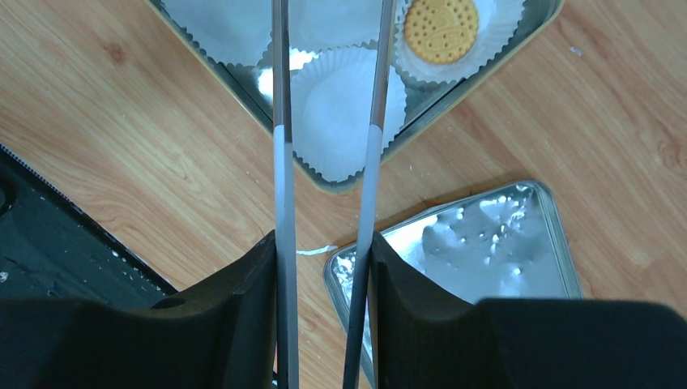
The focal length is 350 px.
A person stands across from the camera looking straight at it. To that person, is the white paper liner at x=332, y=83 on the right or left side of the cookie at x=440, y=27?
Right
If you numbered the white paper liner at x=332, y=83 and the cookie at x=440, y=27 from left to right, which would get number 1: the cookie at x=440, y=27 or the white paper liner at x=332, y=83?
The white paper liner
